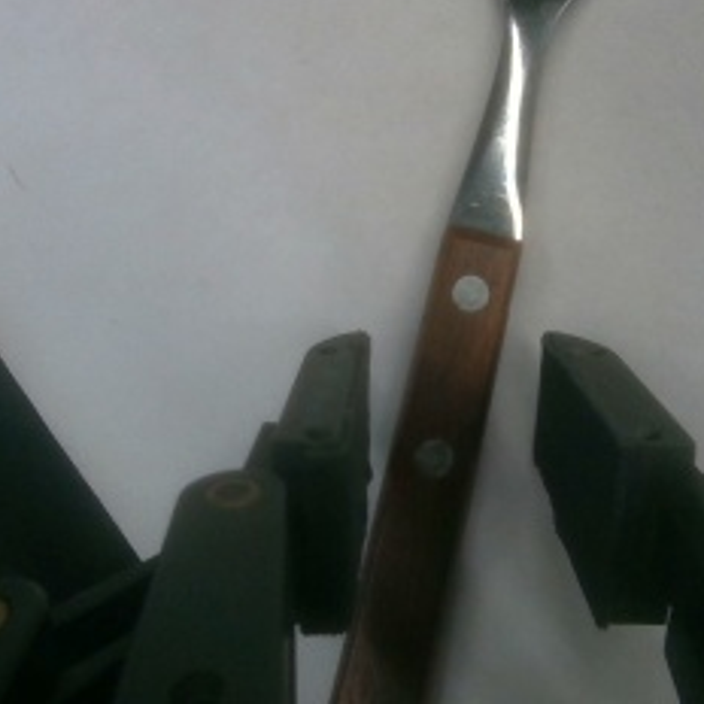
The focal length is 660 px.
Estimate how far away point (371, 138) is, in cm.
11.8
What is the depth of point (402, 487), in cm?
11.1
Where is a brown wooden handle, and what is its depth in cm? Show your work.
Pixel: (386, 666)
Edge pixels: (390, 463), (472, 482)
Apparent size = sqrt((472 - 390)^2 + (482 - 463)^2) = 84 px
Real size ≈ 1.4 cm
Distance from the camera = focal length * real size / apparent size = 660 * 1.4 / 84 = 11.0 cm
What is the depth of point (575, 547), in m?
0.081
